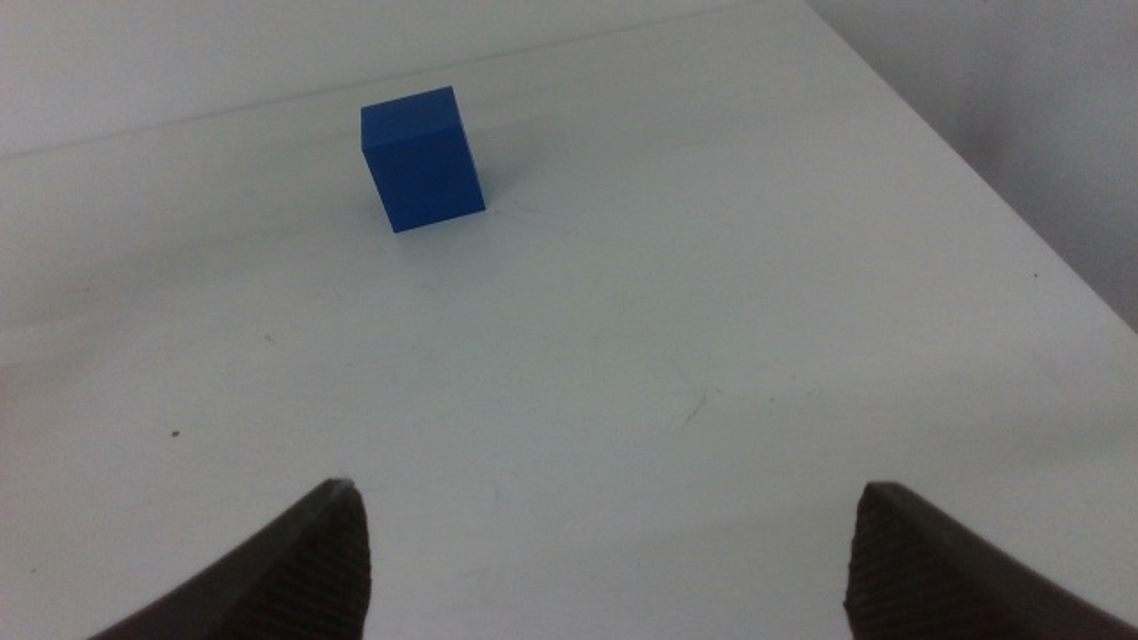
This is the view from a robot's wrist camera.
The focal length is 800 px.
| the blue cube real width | 51 mm |
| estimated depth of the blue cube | 408 mm |
